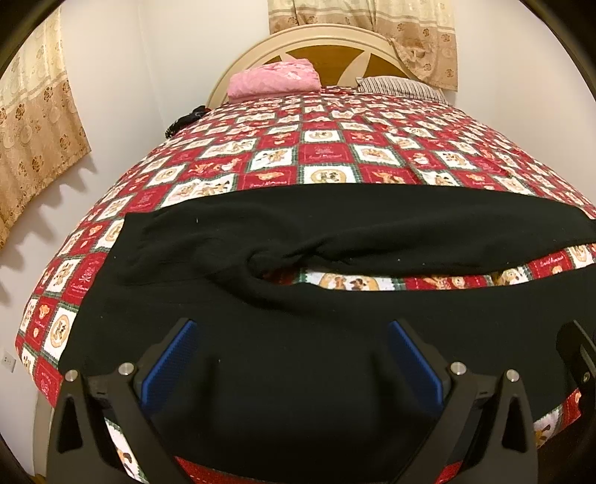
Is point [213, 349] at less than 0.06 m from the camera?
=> Nope
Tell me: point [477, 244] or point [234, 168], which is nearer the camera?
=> point [477, 244]
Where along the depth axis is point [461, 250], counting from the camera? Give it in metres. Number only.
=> 0.188
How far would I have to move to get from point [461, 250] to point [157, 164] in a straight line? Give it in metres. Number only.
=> 0.675
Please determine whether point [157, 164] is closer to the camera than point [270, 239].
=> Nope
